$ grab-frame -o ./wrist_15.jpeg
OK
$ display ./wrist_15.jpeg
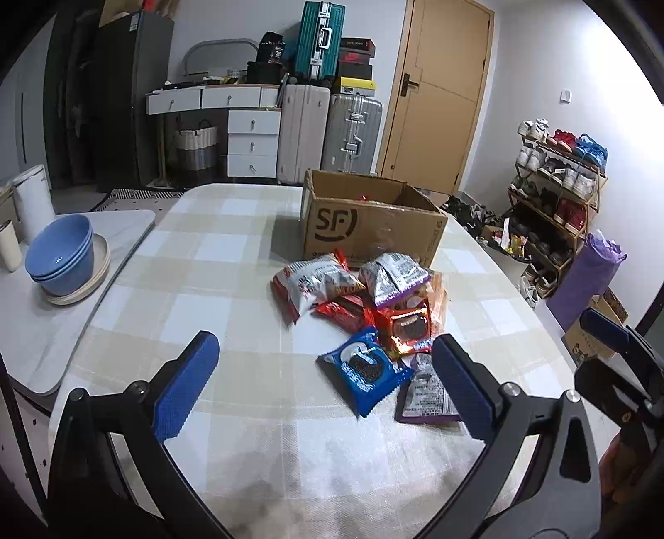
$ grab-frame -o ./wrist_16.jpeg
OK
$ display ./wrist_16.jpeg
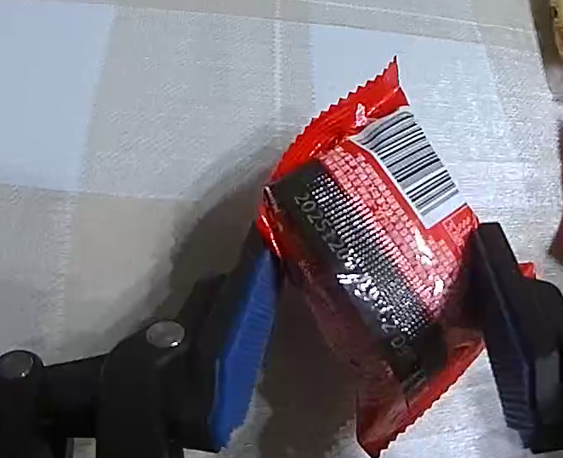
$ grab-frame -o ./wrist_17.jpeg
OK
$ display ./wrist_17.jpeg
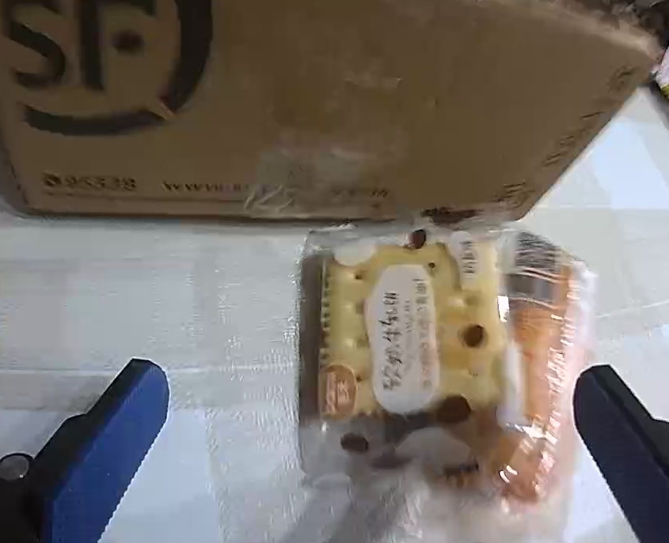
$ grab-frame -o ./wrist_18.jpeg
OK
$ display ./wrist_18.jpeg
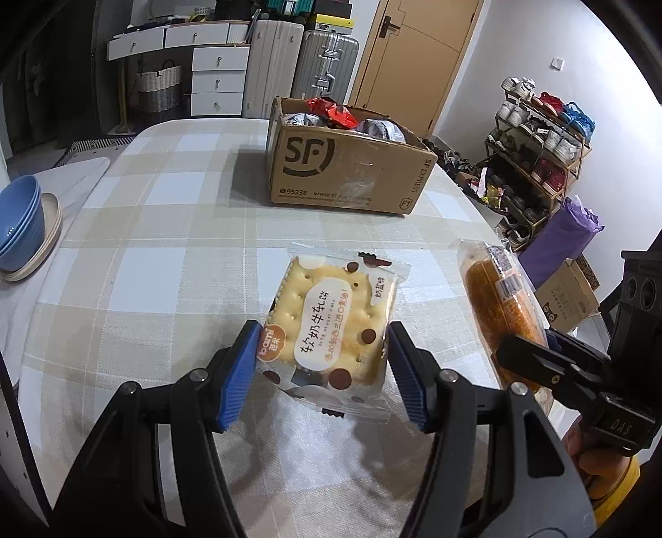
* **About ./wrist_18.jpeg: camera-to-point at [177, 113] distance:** 1.290m
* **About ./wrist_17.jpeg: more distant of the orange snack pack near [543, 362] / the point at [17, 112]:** The orange snack pack near [543, 362]
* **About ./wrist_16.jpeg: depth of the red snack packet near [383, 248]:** 0.108m
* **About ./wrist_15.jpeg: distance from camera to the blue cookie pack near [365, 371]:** 0.228m
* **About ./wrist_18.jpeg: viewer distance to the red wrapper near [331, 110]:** 0.294m
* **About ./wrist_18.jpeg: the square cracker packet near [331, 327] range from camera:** 0.109m
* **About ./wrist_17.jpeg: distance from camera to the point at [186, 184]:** 0.167m
